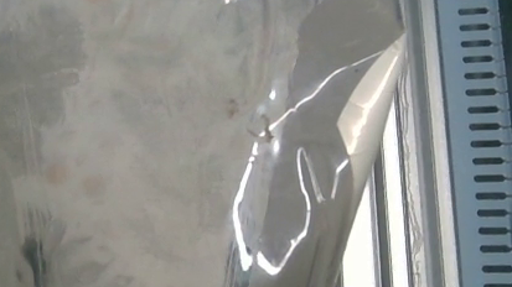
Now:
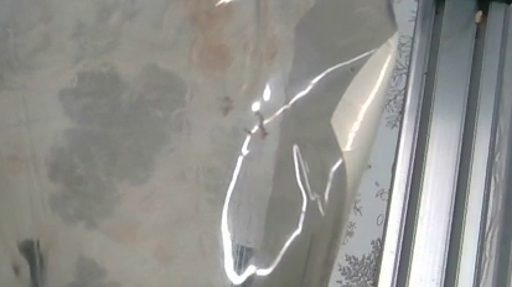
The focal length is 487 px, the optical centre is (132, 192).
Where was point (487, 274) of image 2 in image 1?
[408, 122]
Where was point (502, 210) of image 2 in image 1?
[410, 58]
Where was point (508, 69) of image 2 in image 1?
out of view
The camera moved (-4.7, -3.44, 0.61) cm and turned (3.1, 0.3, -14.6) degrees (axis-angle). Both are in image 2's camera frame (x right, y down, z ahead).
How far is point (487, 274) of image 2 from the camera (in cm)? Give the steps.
Match in image 1: (408, 122)
Lens distortion: small
Corrected for the turn = (408, 122) rotated by (-3.1, -0.3, 14.6) degrees = (409, 220)
Parallax in x = 409 − 487 = -78 px
Pixels from centre = 409 − 132 = 277 px
Depth = (focal length × move right − pixels from centre × move ahead) ÷ parallax = (487 × (-4.7) − 277 × 0.61) ÷ (-78) = (-2288.9 − 168.97) ÷ (-78) = -2457.87 ÷ (-78) = 31.5 cm
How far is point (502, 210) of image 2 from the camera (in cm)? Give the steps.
Match in image 1: (410, 58)
Lens distortion: small
Corrected for the turn = (410, 58) rotated by (-3.1, -0.3, 14.6) degrees = (425, 159)
Parallax in x = 425 − 502 = -77 px
Pixels from centre = 425 − 132 = 293 px
Depth = (focal length × move right − pixels from centre × move ahead) ÷ parallax = (487 × (-4.7) − 293 × 0.61) ÷ (-77) = (-2288.9 − 178.73) ÷ (-77) = -2467.63 ÷ (-77) = 32.0 cm
